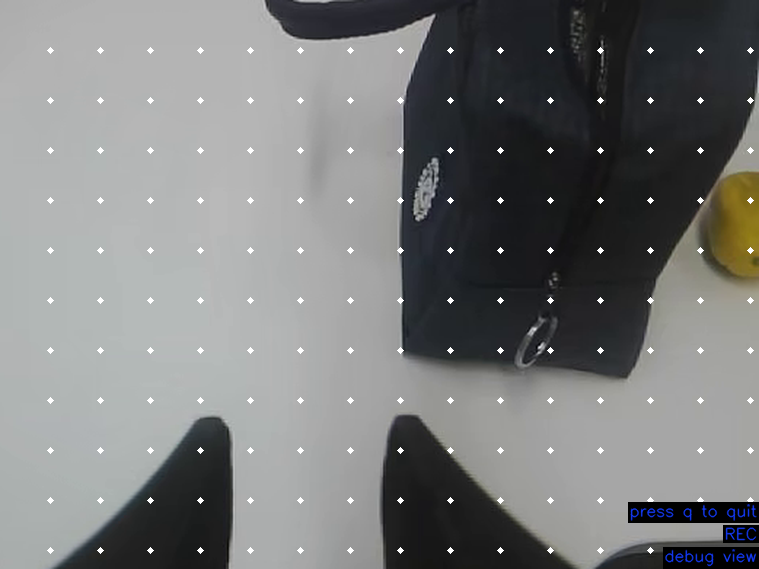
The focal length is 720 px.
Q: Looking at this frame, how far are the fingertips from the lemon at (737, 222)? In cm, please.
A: 40.0
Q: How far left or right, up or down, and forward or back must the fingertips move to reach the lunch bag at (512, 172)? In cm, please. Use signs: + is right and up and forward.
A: (+8.8, +0.9, +20.0)
